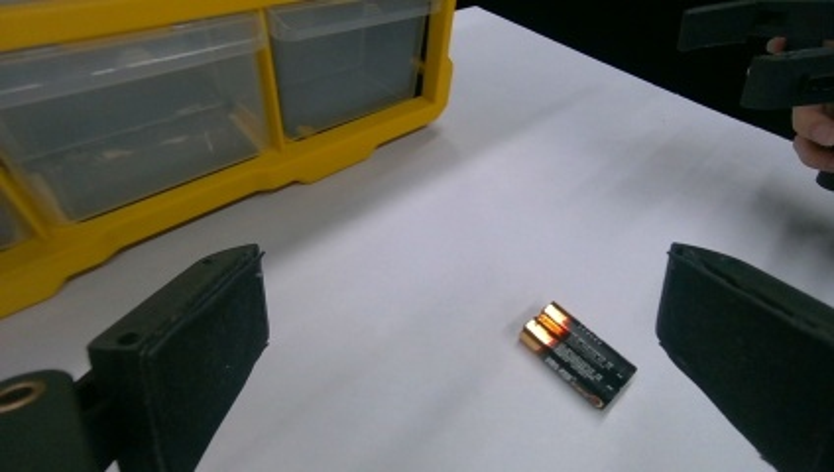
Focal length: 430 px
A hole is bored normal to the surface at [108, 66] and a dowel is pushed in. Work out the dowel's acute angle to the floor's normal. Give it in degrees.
Roughly 69 deg.
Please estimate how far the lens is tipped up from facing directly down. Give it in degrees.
Roughly 44 deg.
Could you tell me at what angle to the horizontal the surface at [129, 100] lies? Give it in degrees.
Roughly 89 deg.
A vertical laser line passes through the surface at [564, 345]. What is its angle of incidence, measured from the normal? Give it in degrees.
Roughly 4 deg.
